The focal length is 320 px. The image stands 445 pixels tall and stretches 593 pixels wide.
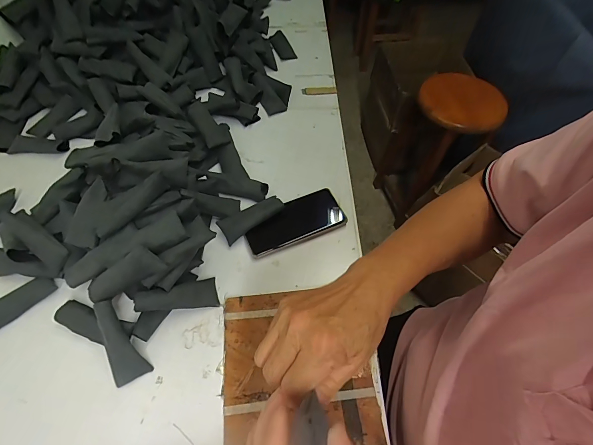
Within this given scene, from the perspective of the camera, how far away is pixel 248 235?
492mm

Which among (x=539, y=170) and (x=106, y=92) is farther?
(x=106, y=92)

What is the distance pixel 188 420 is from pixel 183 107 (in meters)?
0.520

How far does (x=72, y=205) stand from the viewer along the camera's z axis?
1.513 feet

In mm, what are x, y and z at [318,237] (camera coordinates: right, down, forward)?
(34, 23, 502)

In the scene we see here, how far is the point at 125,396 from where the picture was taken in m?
0.382

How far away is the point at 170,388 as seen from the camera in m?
0.389

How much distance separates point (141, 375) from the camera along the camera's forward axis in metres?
0.394

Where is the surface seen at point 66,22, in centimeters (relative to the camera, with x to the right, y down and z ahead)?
(-44.7, -38.7, 61.6)

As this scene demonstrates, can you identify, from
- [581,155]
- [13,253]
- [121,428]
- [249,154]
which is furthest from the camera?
[249,154]

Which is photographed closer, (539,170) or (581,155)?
(581,155)

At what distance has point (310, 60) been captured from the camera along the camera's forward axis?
0.762 m

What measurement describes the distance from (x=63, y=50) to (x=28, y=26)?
0.621 feet

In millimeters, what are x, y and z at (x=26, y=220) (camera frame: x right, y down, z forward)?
(-383, -3, 452)

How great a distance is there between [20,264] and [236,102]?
42.6 centimetres

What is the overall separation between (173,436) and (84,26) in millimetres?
729

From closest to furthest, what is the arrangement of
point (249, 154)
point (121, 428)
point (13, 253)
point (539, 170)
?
point (539, 170)
point (121, 428)
point (13, 253)
point (249, 154)

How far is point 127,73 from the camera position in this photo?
630 millimetres

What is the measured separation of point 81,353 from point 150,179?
23.8 cm

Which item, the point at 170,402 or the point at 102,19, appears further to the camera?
the point at 102,19

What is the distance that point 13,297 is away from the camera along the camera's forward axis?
43.5cm

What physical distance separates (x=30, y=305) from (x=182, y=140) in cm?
32.5

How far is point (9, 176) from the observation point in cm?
56.7
